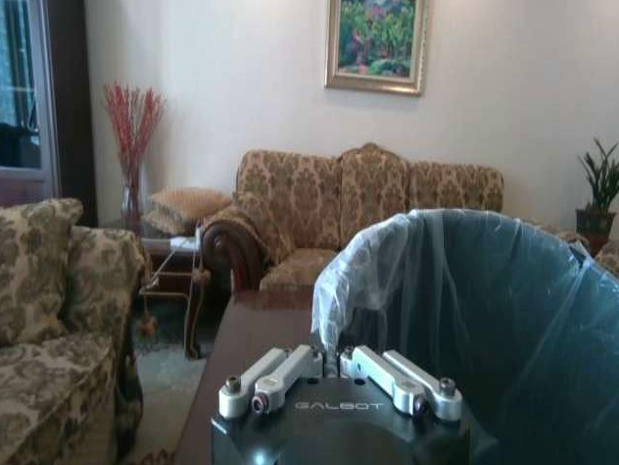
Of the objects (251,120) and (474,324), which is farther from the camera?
(251,120)

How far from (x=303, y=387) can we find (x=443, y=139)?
285.7cm

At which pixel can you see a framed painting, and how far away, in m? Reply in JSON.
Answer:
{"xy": [376, 43], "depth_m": 2.581}

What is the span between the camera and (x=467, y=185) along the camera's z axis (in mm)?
2448

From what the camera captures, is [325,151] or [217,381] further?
[325,151]

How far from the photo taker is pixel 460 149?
2746 millimetres

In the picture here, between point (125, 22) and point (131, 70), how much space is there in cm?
26.2

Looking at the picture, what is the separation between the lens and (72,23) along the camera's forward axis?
2.253 metres

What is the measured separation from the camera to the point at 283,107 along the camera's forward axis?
8.513ft

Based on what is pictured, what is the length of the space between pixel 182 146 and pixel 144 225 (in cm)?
56.4

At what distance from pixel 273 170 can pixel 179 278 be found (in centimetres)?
88.1

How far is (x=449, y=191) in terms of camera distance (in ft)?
7.979

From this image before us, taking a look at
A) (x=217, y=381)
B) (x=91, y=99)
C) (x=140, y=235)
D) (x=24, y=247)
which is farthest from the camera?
(x=91, y=99)

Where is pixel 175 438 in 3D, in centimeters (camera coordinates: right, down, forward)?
(-58.9, 67.6, 139.5)

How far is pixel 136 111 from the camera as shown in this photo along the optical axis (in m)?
2.431

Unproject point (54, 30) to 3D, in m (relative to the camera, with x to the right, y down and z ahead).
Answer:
(-1.655, -0.978, 2.076)

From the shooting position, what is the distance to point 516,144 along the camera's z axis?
2771 millimetres

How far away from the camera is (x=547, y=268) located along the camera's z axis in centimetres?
28.3
